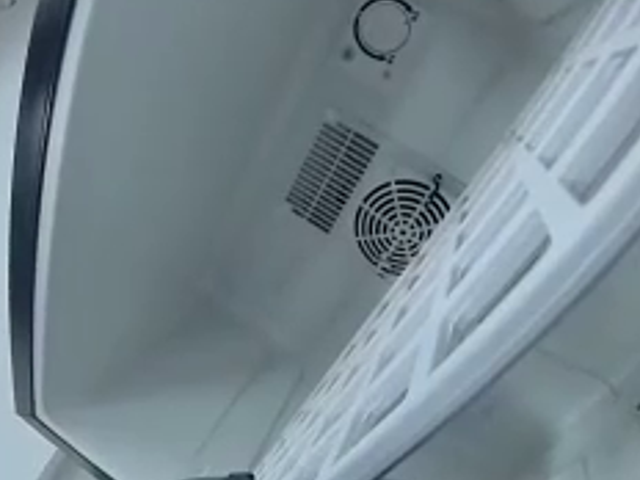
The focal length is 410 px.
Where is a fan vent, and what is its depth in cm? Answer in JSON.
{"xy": [398, 222], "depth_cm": 32.5}
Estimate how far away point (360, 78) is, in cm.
29.4
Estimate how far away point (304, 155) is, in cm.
33.6
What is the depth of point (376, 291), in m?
0.365
